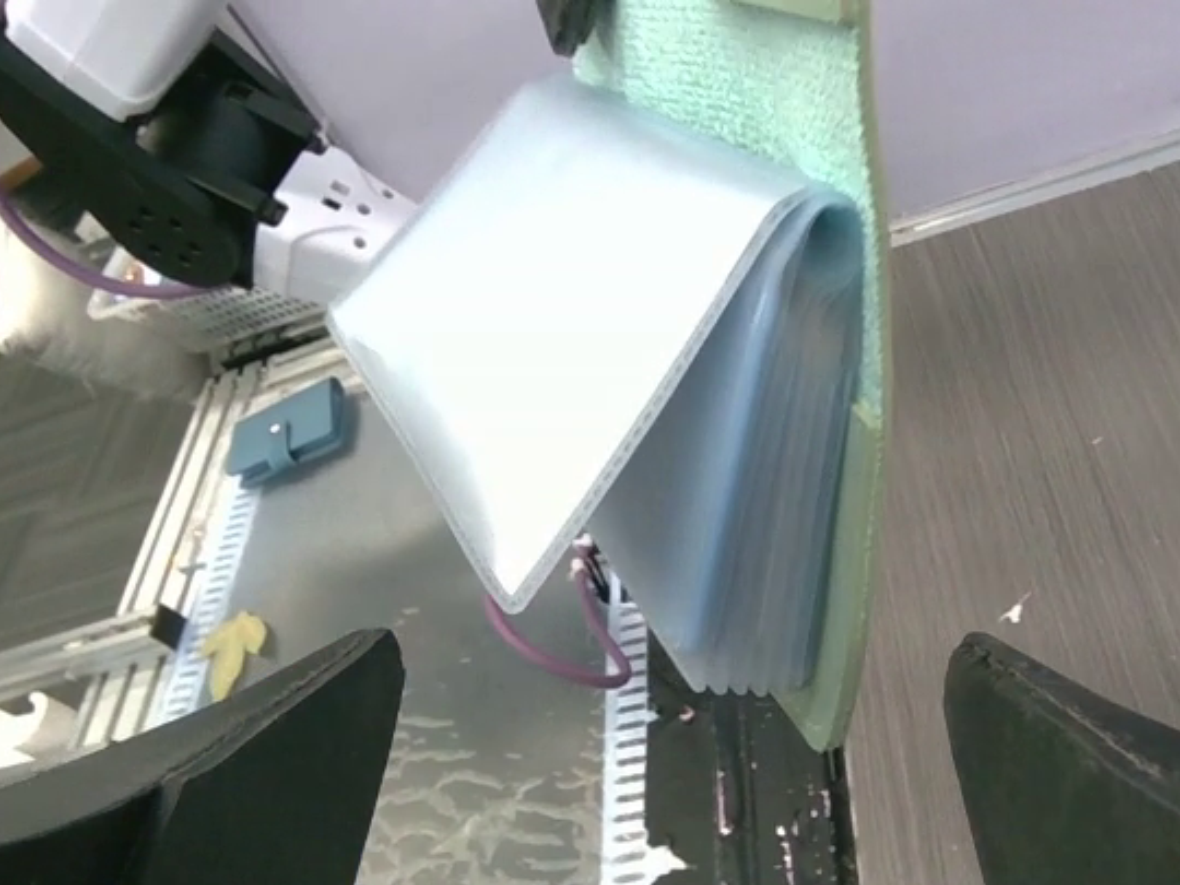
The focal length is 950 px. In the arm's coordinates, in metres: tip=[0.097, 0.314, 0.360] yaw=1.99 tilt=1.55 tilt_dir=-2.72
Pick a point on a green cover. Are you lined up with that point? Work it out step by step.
Green cover: at (754, 75)
Where the gripper would land, going straight down: (664, 650)
Offset right in the picture ≈ 0.035 m
Offset up in the picture ≈ 0.049 m
Picture right, in the arm's axes = (cos(yaw), sin(yaw)) = (cos(1.99), sin(1.99)) = (-0.407, 0.913)
Picture up, in the arm's axes = (-sin(yaw), cos(yaw)) = (-0.913, -0.407)
Move = offset right · picture right + offset up · picture up = 0.035 · (-0.407, 0.913) + 0.049 · (-0.913, -0.407) = (-0.059, 0.012) m
New position = tip + move = (0.097, 0.314) + (-0.059, 0.012) = (0.038, 0.326) m
Distance to move = √((-0.059)² + 0.012²) = 0.060 m
Lined up (within 0.02 m)? 0.060 ≥ 0.02, so no
